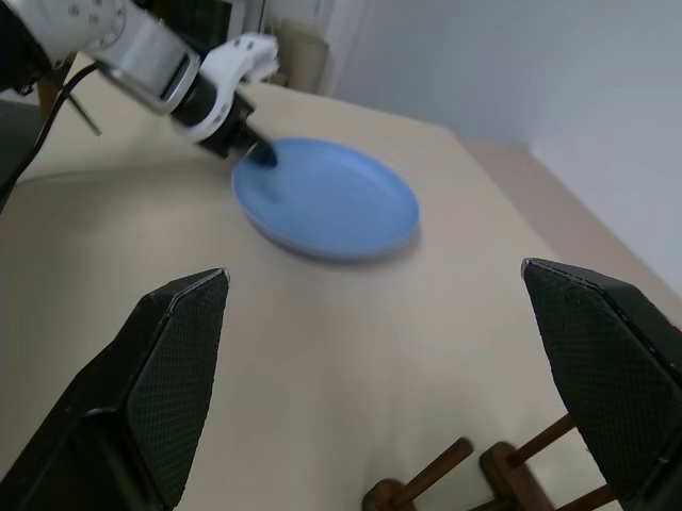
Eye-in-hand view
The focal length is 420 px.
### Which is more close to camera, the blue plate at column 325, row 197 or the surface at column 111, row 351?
The surface at column 111, row 351 sits closer.

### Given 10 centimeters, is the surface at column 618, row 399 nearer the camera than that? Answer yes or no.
yes

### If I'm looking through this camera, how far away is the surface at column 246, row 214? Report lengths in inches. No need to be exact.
Somewhere near 16 inches.

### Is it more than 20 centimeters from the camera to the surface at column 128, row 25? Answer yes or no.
yes

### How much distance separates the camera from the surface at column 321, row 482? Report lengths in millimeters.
Its depth is about 248 millimeters.

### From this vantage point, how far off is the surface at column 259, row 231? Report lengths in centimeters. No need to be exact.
Approximately 39 centimeters.

